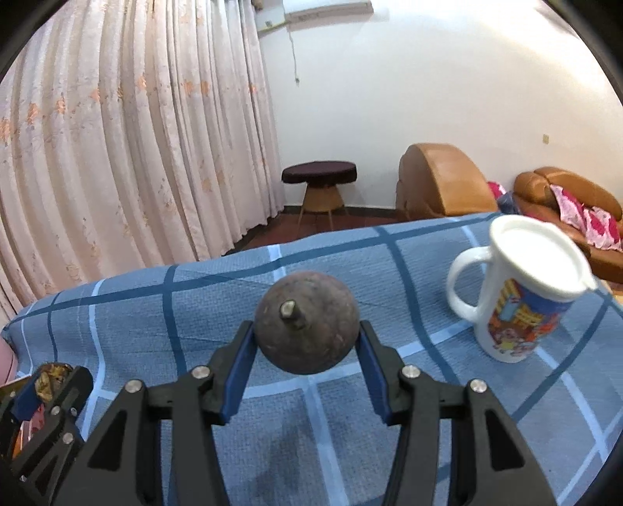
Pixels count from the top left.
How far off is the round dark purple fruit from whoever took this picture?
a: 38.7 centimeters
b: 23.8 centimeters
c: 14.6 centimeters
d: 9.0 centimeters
d: 9.0 centimeters
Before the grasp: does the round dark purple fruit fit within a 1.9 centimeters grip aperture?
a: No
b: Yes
a: No
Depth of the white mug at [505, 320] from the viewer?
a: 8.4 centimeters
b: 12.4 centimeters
b: 12.4 centimeters
